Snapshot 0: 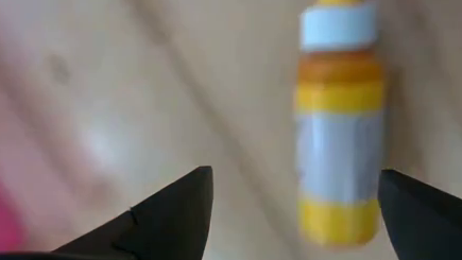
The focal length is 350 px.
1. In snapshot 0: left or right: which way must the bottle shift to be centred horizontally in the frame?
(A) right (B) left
(B)
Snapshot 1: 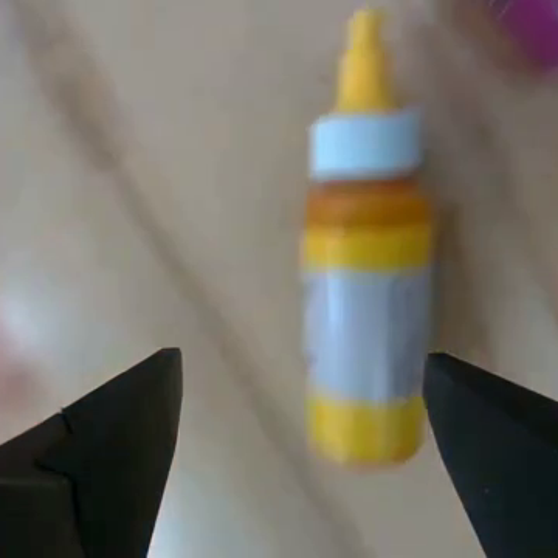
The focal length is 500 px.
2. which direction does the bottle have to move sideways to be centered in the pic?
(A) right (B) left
(B)
